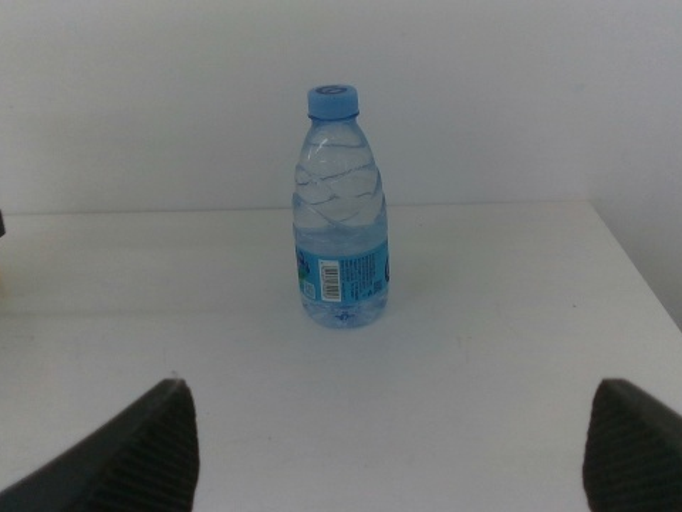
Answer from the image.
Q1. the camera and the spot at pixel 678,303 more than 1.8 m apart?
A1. No.

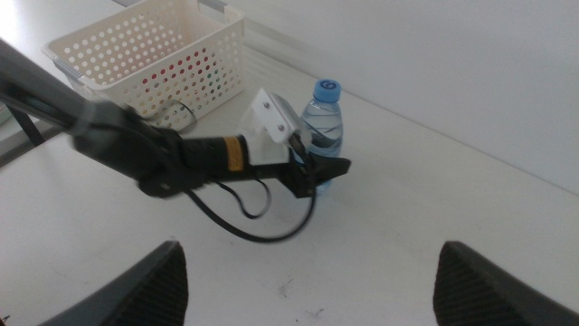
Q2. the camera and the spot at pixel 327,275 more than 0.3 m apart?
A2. Yes.

